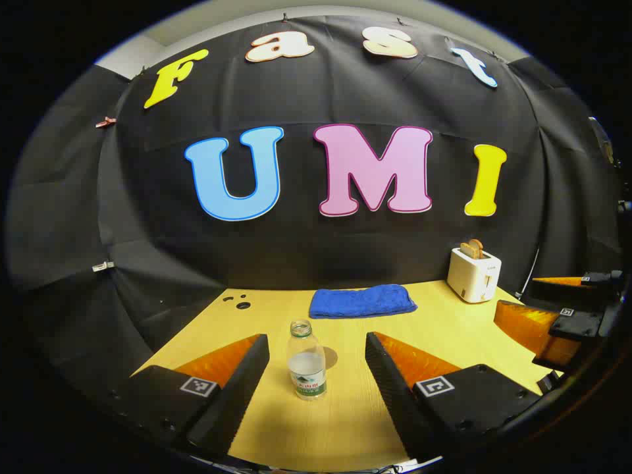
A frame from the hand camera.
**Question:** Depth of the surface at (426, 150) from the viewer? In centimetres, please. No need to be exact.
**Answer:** ~55 centimetres.

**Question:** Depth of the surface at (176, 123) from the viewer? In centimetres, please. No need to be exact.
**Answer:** ~52 centimetres.

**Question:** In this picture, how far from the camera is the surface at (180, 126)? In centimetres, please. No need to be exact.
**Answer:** ~52 centimetres.

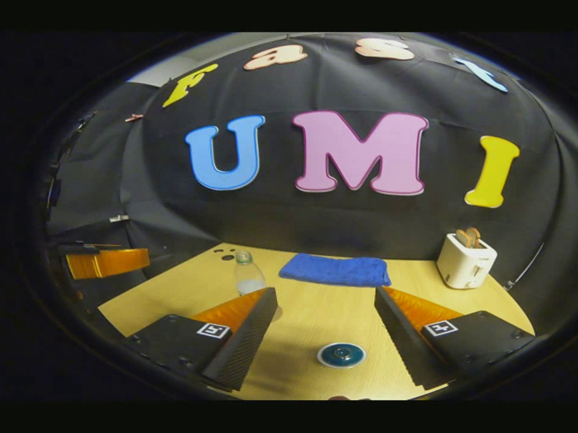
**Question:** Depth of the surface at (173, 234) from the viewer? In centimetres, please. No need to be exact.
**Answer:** ~92 centimetres.

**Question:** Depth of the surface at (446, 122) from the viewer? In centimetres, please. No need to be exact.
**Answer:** ~37 centimetres.

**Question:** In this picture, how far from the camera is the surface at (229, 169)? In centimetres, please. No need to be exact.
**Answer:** ~69 centimetres.

